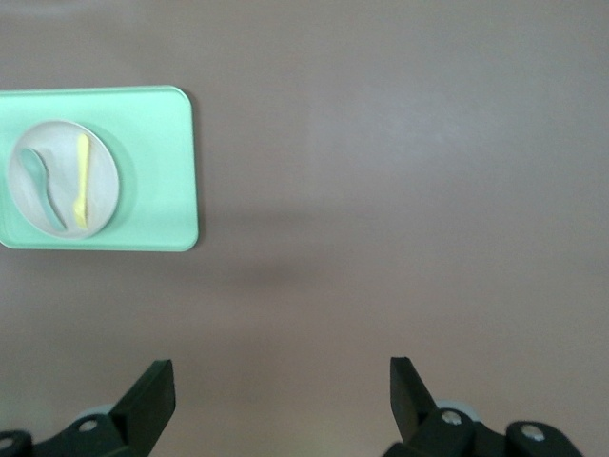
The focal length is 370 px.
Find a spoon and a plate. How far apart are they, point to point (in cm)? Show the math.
Spoon: at (32, 162), depth ~ 60.9 cm
Plate: at (51, 138), depth ~ 61.1 cm
Gap across the image ~ 5.1 cm
Depth gap = 61.1 - 60.9 = 0.2 cm
Distance = sqrt(gap across the image**2 + depth gap**2) = sqrt(5.1**2 + 0.2**2) = 5.1 cm
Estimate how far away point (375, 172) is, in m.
0.571
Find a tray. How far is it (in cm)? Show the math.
Position in the image: (143, 123)
Edge pixels: (98, 89), (98, 249)
Span in the image = 249 - 89 = 160 px
Real span ~ 26.9 cm
Depth = focal length * real span / span in the image = 370 * 26.9 / 160 = 62.2 cm
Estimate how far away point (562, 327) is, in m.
0.578
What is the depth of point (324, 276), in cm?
60.8
